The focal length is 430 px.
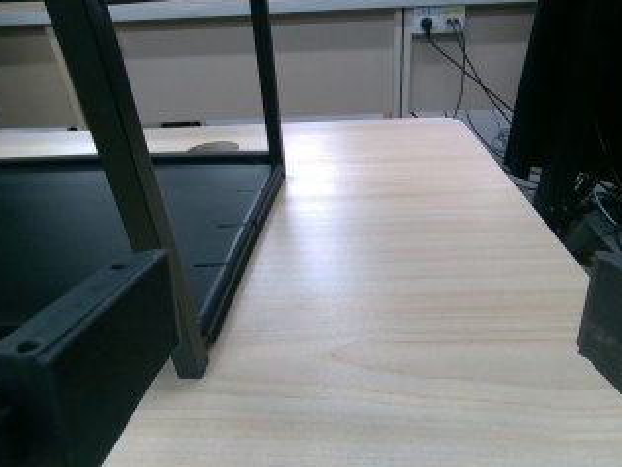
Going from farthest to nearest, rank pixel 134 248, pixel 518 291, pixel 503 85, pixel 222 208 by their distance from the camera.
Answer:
pixel 503 85, pixel 222 208, pixel 518 291, pixel 134 248

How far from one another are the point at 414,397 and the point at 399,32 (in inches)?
34.90

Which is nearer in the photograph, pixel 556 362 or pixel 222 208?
pixel 556 362

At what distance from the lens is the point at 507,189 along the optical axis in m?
0.155

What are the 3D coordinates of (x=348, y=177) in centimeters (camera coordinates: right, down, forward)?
(1.6, -2.3, 17.6)

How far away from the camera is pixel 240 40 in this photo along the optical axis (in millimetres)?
859

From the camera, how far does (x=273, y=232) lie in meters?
0.139

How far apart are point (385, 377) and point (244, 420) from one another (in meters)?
0.028

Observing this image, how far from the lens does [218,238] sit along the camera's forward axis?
12.6 cm

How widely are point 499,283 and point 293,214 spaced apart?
0.072m

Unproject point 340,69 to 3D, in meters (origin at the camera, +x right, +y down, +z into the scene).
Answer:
(0.062, -0.341, 0.887)

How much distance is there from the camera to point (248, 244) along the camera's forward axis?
12.5 centimetres

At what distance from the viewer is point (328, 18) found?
838 millimetres

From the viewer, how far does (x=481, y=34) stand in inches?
32.97

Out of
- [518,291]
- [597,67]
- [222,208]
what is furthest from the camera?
[597,67]

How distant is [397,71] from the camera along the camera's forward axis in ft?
2.889

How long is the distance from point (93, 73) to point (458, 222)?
0.366 feet

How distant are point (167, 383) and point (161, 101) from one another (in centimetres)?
94.2

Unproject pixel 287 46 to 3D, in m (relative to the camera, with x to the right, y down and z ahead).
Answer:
(-0.046, -0.379, 0.868)

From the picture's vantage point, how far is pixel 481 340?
0.298ft

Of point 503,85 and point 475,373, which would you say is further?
point 503,85

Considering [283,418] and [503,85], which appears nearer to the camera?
[283,418]
